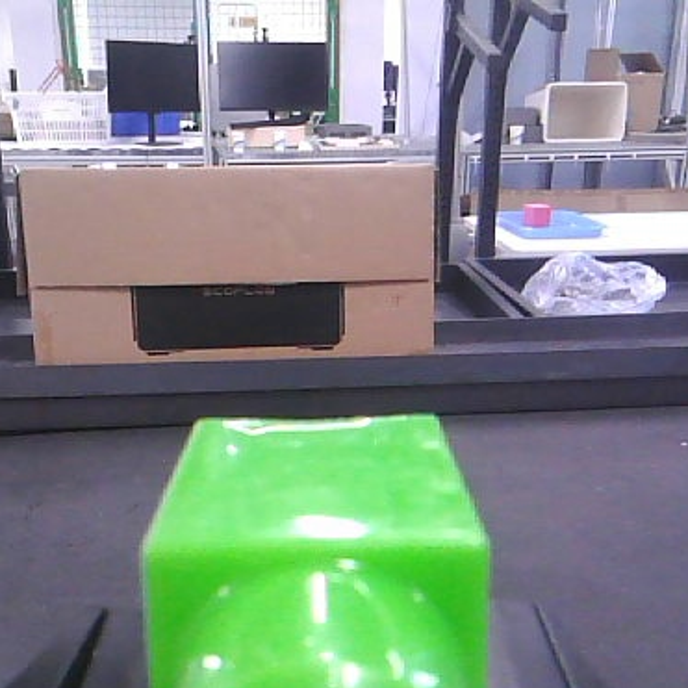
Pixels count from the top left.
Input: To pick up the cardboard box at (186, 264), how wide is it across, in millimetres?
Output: about 204 mm
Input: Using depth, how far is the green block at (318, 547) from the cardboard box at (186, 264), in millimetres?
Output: about 915 mm
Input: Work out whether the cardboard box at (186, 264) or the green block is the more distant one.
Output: the cardboard box
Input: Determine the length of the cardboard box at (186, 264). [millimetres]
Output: about 433 mm
